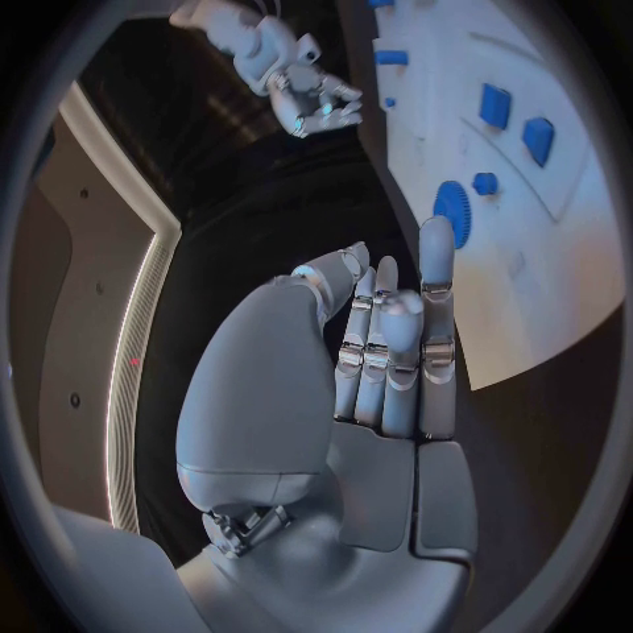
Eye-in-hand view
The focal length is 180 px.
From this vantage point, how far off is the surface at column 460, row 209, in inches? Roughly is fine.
5
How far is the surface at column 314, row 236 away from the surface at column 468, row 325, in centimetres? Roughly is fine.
66
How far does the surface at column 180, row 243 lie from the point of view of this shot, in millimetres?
1238
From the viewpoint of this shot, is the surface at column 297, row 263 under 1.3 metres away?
yes
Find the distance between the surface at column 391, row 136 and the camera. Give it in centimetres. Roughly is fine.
25
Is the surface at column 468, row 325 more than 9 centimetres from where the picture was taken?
yes
